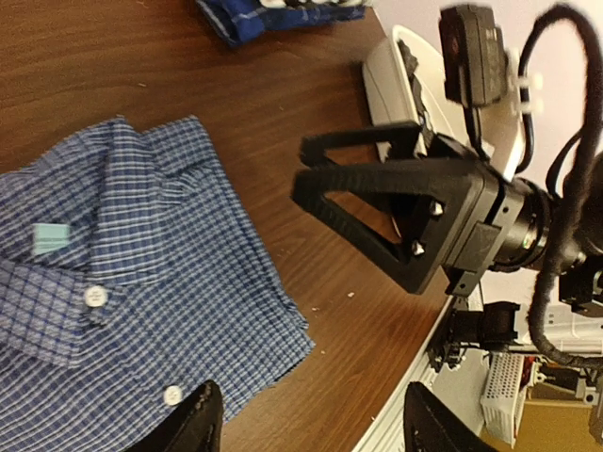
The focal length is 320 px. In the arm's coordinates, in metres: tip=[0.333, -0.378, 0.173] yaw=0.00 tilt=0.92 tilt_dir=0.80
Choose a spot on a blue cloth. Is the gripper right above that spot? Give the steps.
Blue cloth: pixel (198, 310)
Going straight down, the gripper lands at: (178, 342)
Offset right in the picture ≈ 0.017 m
Offset up in the picture ≈ 0.021 m
Picture right, in the arm's axes = (cos(yaw), sin(yaw)) = (cos(0.00), sin(0.00)) = (1.000, 0.000)
Picture up, in the arm's axes = (-sin(yaw), cos(yaw)) = (0.000, 1.000)
Move = offset right × picture right + offset up × picture up = 0.017 × (1.000, 0.000) + 0.021 × (0.000, 1.000) = (0.017, 0.021) m
Goal = tip + move = (0.333, -0.378) + (0.017, 0.021) = (0.350, -0.357) m
Length of the move = √(0.017² + 0.021²) = 0.027 m
Lined up (within 0.02 m)? 0.027 ≥ 0.02, so no
